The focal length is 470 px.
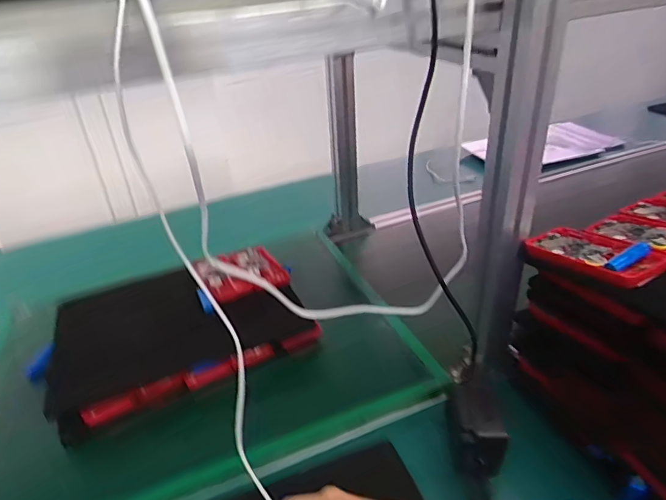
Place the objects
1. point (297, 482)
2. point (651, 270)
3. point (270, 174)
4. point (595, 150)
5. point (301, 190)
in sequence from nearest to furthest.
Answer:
1. point (651, 270)
2. point (297, 482)
3. point (301, 190)
4. point (595, 150)
5. point (270, 174)

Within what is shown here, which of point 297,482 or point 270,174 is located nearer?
point 297,482

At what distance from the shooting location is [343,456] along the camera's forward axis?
0.54 m

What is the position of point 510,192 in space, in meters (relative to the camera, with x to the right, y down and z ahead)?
(0.184, -0.060, 0.489)

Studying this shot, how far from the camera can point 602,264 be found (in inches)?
17.86

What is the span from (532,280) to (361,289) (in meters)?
0.33

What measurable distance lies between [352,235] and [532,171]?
530 mm

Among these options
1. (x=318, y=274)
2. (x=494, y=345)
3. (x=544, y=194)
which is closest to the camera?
(x=494, y=345)

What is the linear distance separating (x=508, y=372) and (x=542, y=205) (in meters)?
1.08

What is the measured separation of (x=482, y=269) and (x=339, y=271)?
0.33 meters

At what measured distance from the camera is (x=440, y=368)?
25.04 inches

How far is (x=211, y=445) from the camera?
1.927ft

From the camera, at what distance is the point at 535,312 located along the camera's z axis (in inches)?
21.67

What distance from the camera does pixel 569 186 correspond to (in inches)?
57.01

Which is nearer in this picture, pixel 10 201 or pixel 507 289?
pixel 507 289

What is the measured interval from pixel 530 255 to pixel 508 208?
61mm

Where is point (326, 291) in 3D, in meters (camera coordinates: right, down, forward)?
(-0.011, 0.070, 0.807)

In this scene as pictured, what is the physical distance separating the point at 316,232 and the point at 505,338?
483 millimetres

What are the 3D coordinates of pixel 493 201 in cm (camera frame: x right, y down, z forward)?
(17.3, -5.2, 51.0)

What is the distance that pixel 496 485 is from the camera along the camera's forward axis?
528mm

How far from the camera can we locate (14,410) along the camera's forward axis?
1.982 feet

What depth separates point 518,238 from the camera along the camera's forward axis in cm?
51.4

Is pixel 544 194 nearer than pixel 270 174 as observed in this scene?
Yes
